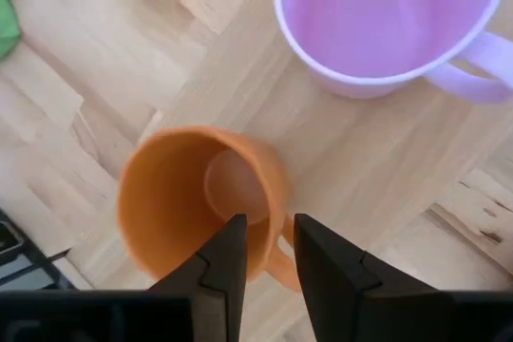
- If this shot were printed on clear film and looked at from the front, would the orange mug near (196, 166) appear on the left or right of the handle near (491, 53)?
= left
- A tight bounding box around the light purple mug near (371, 44) must grow to also include the orange mug near (196, 166). Which side edge has to be pushed outward, the right or left one?
= left
- To touch the orange mug near (196, 166), would the camera have to travel farther than the handle is from it?
= yes
- In the camera image, is it false that the handle isn't on the light purple mug near (371, 44)'s right?
= yes
- If this photo were flipped upside down, would the light purple mug near (371, 44) appear above the orange mug near (196, 166)?
= no
- Pushing a blind up over this picture from the bottom, which disappears first: the orange mug near (196, 166) or the light purple mug near (371, 44)?
= the orange mug
